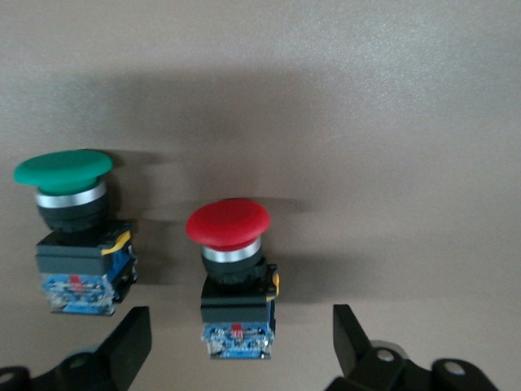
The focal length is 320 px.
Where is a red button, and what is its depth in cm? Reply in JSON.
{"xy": [226, 224], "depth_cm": 14.0}
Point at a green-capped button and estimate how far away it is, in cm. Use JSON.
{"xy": [63, 173], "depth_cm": 13.4}
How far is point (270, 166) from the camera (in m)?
0.155
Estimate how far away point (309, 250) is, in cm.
16.9
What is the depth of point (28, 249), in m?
0.180
